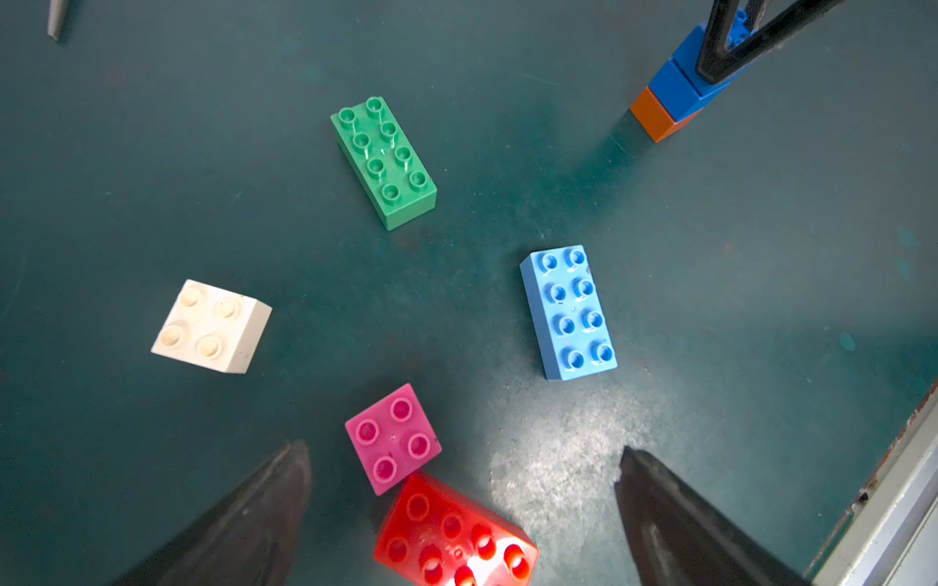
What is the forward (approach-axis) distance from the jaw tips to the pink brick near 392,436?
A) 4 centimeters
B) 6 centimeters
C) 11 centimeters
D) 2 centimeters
A) 4 centimeters
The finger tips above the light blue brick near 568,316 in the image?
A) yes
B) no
B) no
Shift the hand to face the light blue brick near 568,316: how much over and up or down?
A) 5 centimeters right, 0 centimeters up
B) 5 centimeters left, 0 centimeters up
A) 5 centimeters right, 0 centimeters up
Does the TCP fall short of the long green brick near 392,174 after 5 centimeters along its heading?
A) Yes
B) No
A) Yes
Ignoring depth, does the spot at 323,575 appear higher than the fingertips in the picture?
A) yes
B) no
B) no
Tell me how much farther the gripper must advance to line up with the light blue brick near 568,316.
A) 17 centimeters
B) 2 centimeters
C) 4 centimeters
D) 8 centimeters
D) 8 centimeters
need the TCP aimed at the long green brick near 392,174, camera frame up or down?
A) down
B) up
B) up
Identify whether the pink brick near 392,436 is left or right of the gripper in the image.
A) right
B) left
B) left
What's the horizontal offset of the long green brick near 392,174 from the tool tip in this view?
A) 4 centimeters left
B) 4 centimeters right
A) 4 centimeters left
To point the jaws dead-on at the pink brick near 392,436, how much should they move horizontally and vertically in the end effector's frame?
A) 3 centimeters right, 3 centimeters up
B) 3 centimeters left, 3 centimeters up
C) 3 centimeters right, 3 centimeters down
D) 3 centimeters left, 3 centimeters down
D) 3 centimeters left, 3 centimeters down
